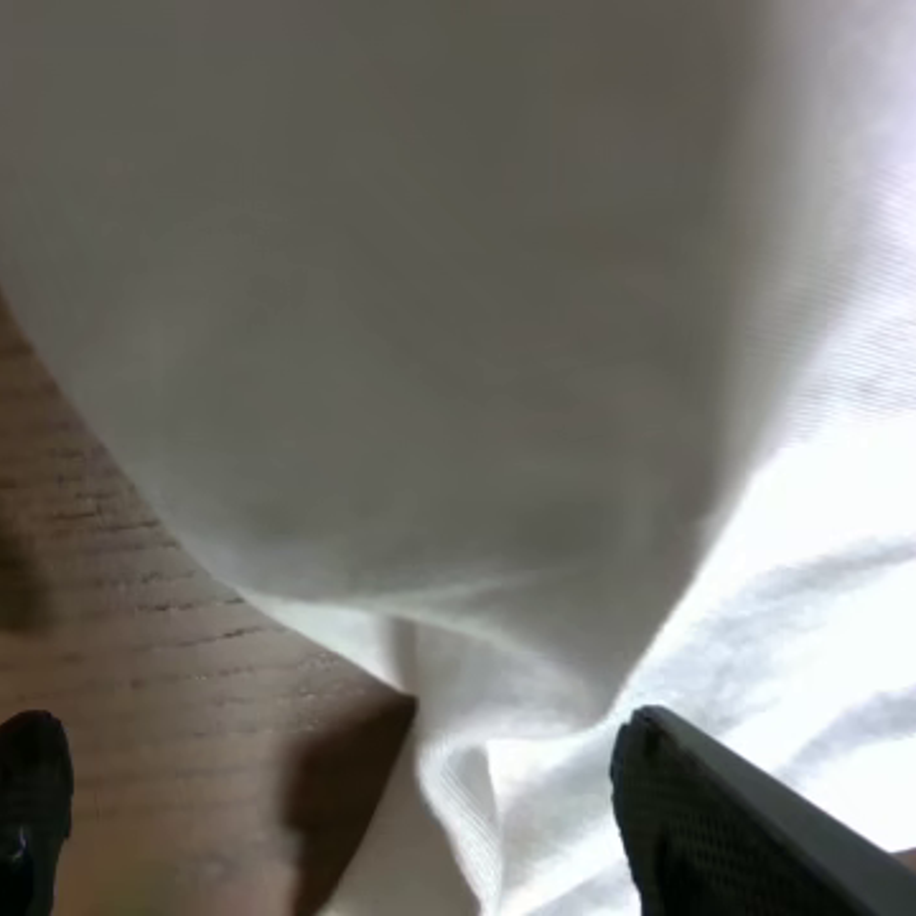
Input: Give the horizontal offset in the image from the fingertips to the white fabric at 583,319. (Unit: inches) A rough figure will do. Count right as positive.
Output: 1
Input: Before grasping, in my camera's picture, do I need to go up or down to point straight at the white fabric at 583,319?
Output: up
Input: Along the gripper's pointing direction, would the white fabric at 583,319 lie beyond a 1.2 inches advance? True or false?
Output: false
